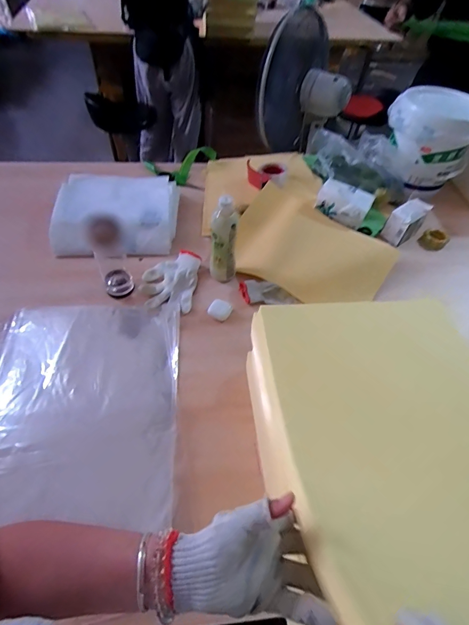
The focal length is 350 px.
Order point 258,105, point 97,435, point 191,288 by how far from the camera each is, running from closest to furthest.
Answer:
point 97,435 → point 191,288 → point 258,105

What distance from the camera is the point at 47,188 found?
1383 mm

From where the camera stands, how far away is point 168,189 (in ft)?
3.410

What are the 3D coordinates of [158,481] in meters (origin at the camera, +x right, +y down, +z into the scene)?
(-0.127, 0.281, 0.587)

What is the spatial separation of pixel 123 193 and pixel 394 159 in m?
0.820

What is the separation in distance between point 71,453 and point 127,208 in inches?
24.85

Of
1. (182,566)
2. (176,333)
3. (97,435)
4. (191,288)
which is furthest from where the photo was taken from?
(191,288)

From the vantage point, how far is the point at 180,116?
6.764 ft

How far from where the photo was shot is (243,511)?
317 mm

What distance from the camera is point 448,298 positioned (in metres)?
0.885

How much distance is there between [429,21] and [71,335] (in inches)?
78.18

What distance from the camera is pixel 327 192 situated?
0.989 meters

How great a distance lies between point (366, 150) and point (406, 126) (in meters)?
0.118

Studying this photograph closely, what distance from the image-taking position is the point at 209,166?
47.93 inches

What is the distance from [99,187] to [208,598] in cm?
97.7

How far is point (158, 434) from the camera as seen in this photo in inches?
24.73

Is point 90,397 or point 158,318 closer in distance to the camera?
point 90,397

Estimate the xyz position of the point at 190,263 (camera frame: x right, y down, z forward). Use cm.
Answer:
(-11.1, -12.5, 89.4)

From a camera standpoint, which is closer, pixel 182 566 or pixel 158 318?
pixel 182 566

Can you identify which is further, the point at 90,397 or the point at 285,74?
the point at 285,74

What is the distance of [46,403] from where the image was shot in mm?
670

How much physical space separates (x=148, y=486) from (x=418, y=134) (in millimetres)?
1116

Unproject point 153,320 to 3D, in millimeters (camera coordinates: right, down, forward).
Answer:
(-183, 17, 798)
